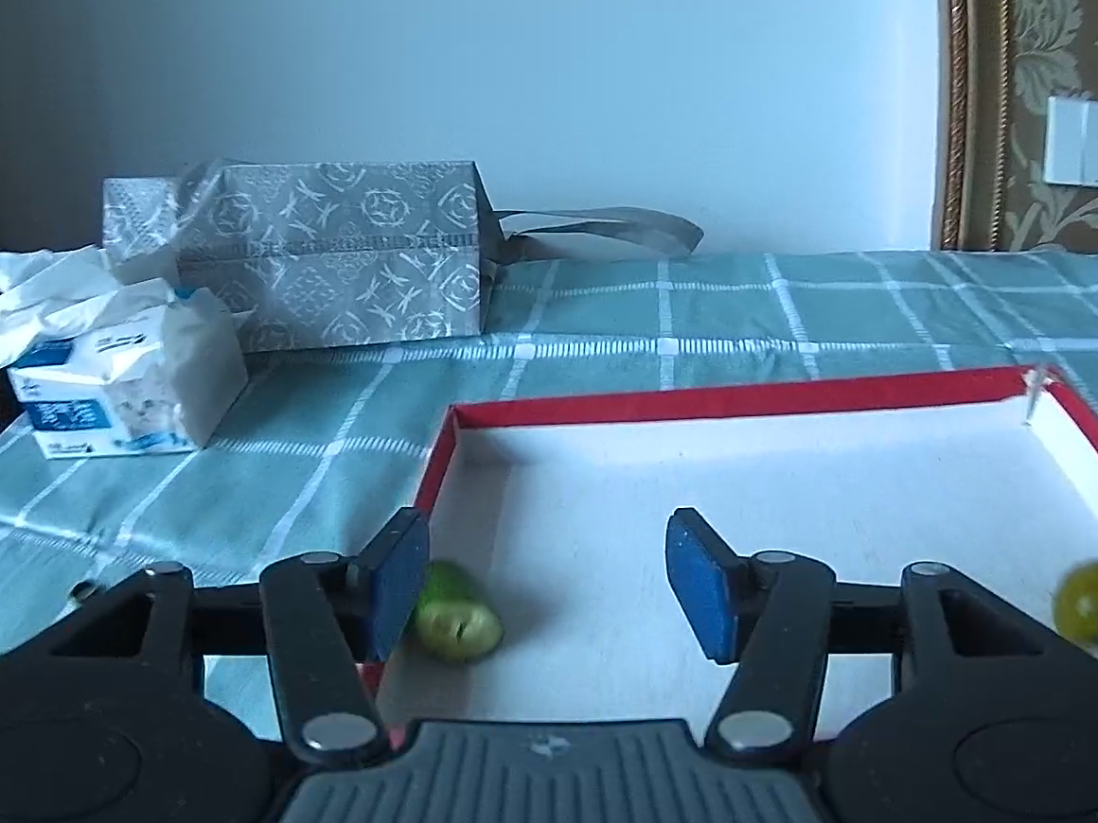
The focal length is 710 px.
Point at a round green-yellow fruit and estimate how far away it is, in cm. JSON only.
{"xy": [1092, 599], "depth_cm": 18.8}
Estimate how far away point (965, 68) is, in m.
0.537
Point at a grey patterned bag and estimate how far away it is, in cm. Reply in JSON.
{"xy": [327, 261], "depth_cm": 46.7}
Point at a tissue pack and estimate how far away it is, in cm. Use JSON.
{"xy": [119, 376], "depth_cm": 34.9}
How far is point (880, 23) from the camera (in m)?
0.615
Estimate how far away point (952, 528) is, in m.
0.271
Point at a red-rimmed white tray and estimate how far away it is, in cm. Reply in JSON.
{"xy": [725, 400], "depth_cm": 34.0}
